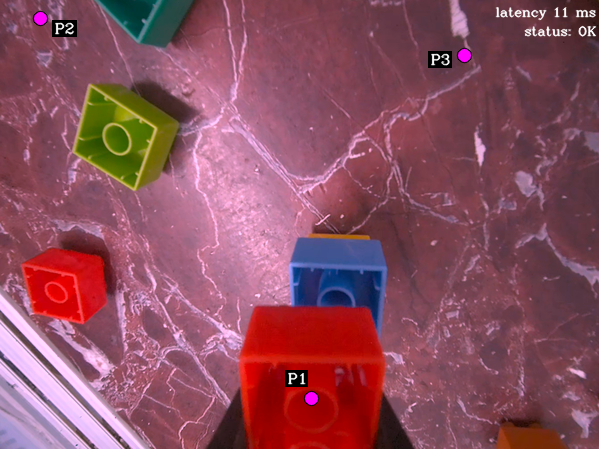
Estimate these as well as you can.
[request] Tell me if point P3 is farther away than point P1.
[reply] Yep.
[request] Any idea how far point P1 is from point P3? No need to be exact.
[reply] 5 inches.
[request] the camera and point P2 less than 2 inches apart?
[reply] Nope.
